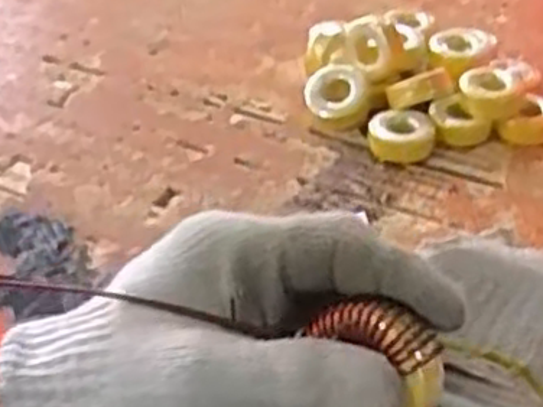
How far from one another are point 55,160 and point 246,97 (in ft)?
0.538

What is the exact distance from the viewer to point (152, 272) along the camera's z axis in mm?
334

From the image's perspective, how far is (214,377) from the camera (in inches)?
11.76

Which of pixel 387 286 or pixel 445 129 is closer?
pixel 387 286

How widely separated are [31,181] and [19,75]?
16.1 centimetres

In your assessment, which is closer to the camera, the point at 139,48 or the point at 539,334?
the point at 539,334

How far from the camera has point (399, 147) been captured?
2.290 ft

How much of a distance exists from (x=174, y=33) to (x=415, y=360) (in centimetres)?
62.0

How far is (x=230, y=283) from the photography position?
0.327 m

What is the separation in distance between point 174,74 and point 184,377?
53.8cm

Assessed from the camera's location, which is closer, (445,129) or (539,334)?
(539,334)

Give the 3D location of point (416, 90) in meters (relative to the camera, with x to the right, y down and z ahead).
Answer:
(0.110, -0.085, 0.712)

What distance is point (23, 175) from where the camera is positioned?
0.693 m

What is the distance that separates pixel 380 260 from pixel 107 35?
0.601 m

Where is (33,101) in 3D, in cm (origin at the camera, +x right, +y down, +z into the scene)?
(-19.1, -8.1, 77.6)

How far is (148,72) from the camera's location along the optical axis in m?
0.813

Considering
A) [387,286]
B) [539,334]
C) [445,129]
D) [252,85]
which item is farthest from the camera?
[252,85]

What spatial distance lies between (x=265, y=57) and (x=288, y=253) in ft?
1.724

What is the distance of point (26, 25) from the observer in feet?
2.922

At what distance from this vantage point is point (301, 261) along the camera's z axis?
0.328m

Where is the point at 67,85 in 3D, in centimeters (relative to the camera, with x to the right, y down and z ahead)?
(-16.8, -9.6, 79.5)

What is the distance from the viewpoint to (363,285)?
32.6cm

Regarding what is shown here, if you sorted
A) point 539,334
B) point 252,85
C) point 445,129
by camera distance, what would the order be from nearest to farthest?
point 539,334 < point 445,129 < point 252,85
